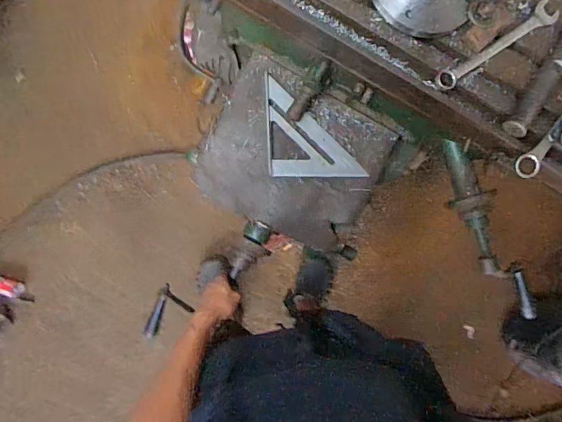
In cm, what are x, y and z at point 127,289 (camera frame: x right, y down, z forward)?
(-54.7, 27.9, 150.1)

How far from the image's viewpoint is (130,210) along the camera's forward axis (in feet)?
4.854

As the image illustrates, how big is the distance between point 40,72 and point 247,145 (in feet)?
3.895

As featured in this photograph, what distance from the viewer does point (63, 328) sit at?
1465 millimetres

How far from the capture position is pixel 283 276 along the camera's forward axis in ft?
4.948

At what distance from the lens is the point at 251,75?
719mm

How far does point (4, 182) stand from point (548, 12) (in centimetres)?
166.5

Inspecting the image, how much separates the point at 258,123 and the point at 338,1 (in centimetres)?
22.6

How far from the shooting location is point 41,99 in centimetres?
151.5

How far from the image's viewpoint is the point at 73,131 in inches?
61.44

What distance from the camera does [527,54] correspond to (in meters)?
0.595

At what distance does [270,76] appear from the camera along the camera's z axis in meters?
0.716

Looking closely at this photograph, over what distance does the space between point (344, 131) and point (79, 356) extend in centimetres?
129.3

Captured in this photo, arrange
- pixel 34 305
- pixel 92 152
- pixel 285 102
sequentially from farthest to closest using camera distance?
1. pixel 92 152
2. pixel 34 305
3. pixel 285 102

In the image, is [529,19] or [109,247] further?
[109,247]

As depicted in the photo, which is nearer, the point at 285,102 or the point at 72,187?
the point at 285,102

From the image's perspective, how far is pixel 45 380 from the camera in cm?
146.1

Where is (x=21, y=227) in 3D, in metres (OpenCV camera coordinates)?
(-0.829, 0.052, 1.363)

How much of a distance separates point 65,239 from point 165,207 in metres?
0.337

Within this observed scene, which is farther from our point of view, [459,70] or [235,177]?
[235,177]

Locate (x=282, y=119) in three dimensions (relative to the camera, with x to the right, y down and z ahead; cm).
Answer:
(0.3, -15.8, 71.5)

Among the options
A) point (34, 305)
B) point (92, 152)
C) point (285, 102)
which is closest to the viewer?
point (285, 102)

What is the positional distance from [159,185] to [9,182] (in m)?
0.543
